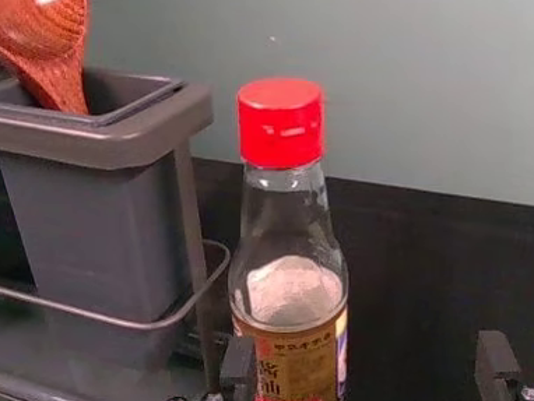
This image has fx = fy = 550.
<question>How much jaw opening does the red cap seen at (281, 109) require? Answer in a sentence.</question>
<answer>The width of the red cap seen at (281, 109) is 0.027 metres.</answer>
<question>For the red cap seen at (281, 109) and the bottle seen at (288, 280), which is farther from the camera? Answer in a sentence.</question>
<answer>Out of the red cap seen at (281, 109) and the bottle seen at (288, 280), the one further from the camera is the bottle.</answer>
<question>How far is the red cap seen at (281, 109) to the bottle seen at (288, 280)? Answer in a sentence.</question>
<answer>The estimated distance from the bottle seen at (288, 280) to the red cap seen at (281, 109) is 0.066 metres.</answer>
